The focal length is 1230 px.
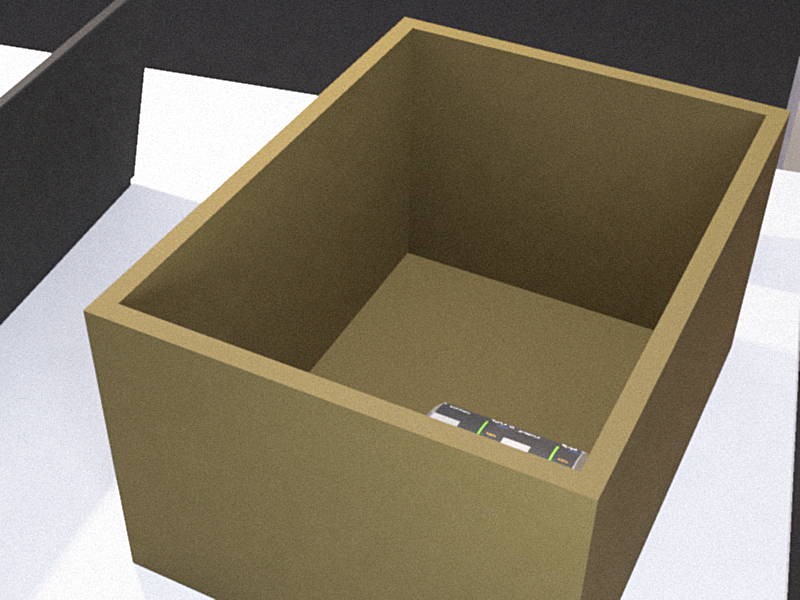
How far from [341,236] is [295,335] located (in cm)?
8.5

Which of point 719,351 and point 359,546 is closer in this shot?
point 359,546

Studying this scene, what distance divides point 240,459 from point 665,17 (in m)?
2.406

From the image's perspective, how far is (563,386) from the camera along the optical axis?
3.125ft

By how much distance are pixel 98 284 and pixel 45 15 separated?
1.977 metres

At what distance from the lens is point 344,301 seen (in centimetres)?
98.2

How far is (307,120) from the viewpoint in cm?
83.7

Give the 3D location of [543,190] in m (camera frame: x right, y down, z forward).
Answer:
(0.114, -0.087, 0.975)

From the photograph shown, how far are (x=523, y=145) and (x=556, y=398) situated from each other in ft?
0.650

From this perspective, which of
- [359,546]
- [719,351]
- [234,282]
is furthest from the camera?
[719,351]

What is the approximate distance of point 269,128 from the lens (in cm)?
124.2

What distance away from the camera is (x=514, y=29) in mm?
2810

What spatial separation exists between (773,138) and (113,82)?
1.745 feet

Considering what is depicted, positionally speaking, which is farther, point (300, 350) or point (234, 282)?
point (300, 350)

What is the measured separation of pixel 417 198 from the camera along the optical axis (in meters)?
1.040

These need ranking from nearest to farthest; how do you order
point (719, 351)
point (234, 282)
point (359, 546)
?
point (359, 546) → point (234, 282) → point (719, 351)

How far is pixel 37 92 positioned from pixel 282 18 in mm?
2001

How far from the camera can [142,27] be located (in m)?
1.034

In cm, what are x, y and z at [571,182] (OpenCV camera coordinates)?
(13.4, -9.2, 95.8)

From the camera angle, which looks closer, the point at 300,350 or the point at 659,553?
the point at 659,553

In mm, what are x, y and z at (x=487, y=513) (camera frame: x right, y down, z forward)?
(44, 108, 621)

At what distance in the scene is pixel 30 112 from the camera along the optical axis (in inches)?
35.41

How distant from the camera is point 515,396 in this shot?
0.943 m
